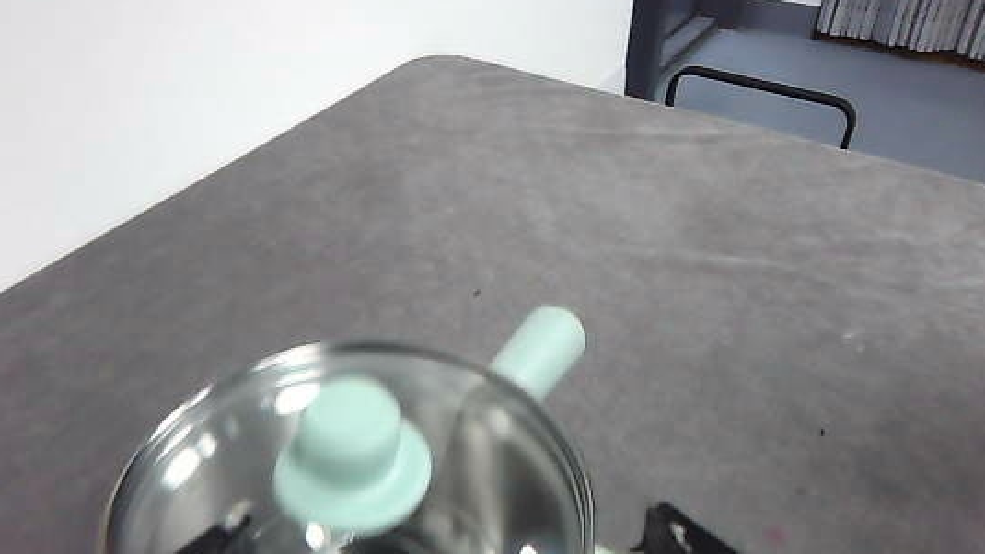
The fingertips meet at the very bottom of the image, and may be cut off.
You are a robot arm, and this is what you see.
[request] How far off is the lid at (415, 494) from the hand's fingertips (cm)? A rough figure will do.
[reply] about 14 cm
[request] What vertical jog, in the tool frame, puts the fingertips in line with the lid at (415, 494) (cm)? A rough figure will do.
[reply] 7 cm down
